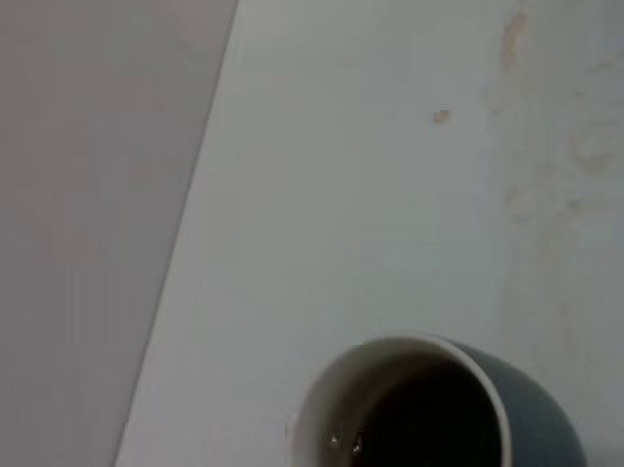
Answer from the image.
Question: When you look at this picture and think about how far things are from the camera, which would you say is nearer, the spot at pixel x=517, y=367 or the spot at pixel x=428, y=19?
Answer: spot at pixel x=517, y=367

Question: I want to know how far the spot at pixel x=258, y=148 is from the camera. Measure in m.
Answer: 0.462

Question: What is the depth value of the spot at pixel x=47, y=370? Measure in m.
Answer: 0.381

